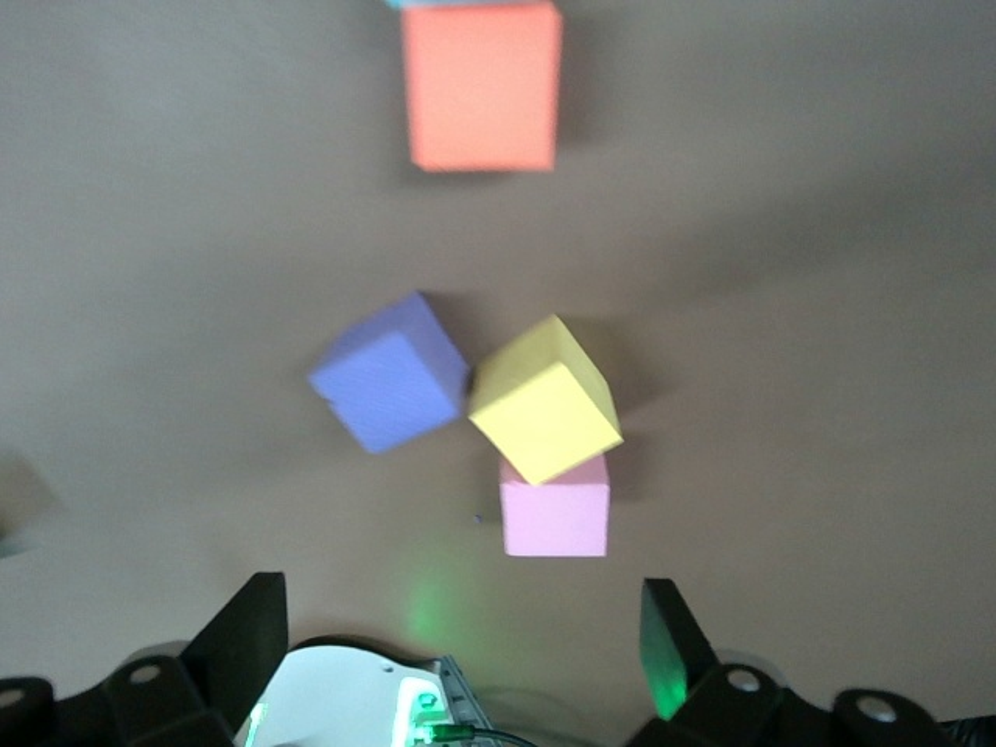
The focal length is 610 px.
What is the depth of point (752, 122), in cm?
30.9
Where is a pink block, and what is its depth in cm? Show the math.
Location: (556, 505)
Opposite edges: (501, 505), (609, 505)
Size in the image = 609 − 501 = 108 px
Physical size ≈ 6.4 cm
Distance from the camera = focal length × physical size ÷ size in the image = 610 × 6.4 ÷ 108 = 36.1 cm
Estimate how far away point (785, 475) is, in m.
0.421
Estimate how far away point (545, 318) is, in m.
0.369
